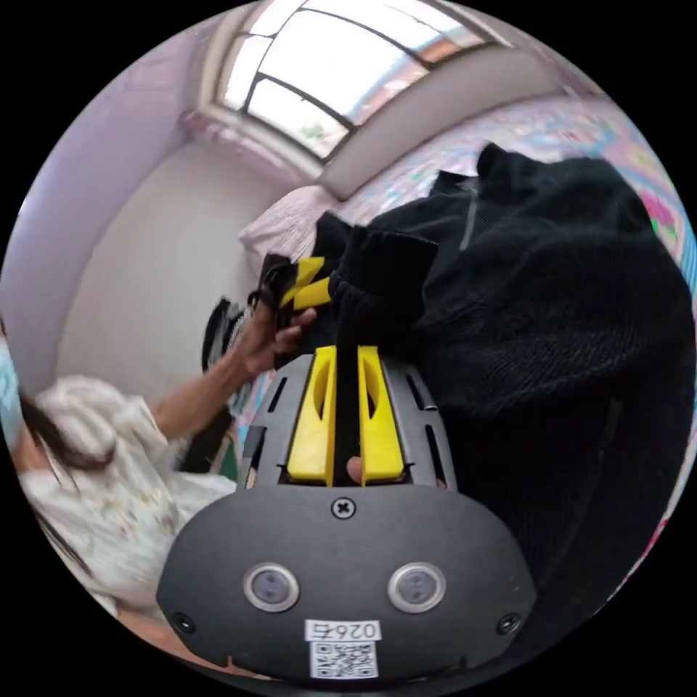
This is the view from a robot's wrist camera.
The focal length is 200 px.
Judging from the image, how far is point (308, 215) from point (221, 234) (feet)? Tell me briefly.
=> Point (308, 215) and point (221, 234) sit about 3.5 feet from each other.
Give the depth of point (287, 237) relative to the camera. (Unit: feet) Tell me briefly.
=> Seen from the camera, point (287, 237) lies at a depth of 5.7 feet.
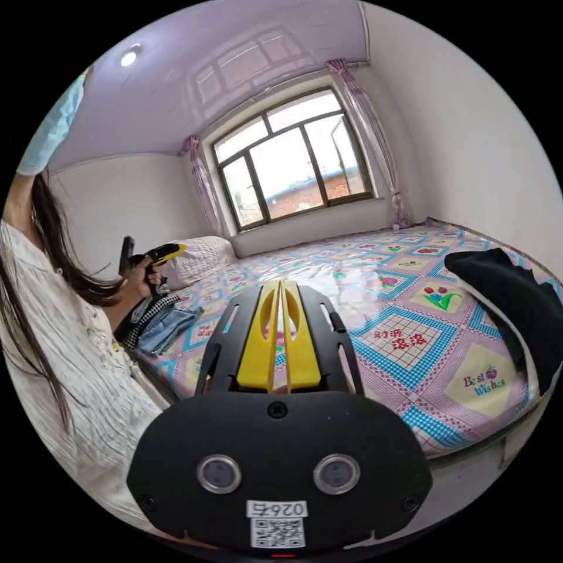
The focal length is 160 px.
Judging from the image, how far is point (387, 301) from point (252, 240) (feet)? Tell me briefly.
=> Point (387, 301) and point (252, 240) sit about 7.6 feet from each other.
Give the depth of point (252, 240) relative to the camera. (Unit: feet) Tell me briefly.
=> Seen from the camera, point (252, 240) lies at a depth of 8.4 feet.
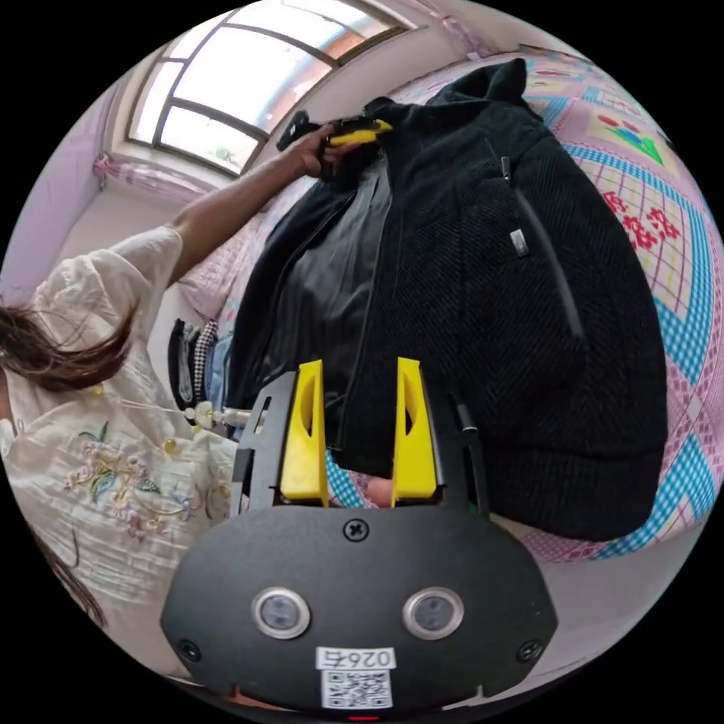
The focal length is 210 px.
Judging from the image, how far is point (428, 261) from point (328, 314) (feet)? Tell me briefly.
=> Point (428, 261) and point (328, 314) sit about 0.5 feet from each other.
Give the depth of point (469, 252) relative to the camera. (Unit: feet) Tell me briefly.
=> Seen from the camera, point (469, 252) lies at a depth of 0.6 feet.
